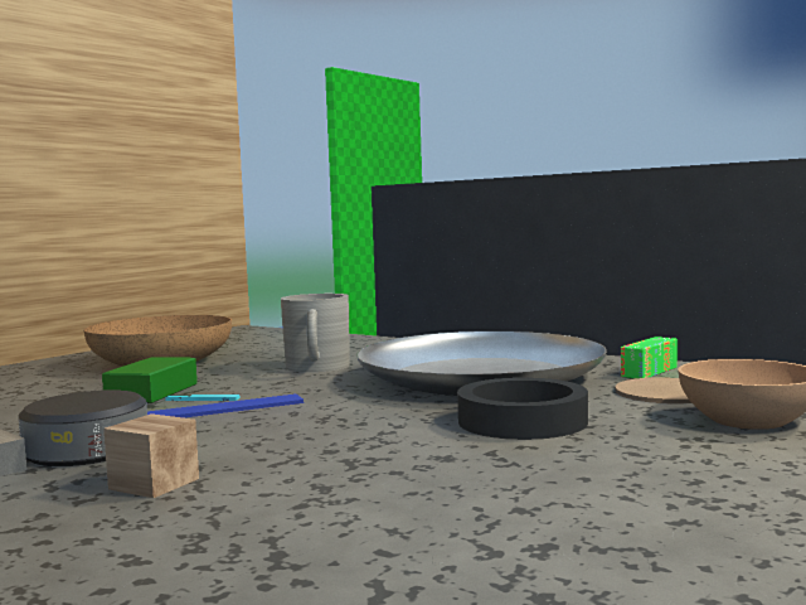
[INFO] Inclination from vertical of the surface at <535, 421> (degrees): 0°
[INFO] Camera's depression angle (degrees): 6°
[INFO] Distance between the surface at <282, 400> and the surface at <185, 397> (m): 0.095 meters
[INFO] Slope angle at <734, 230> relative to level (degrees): 90°
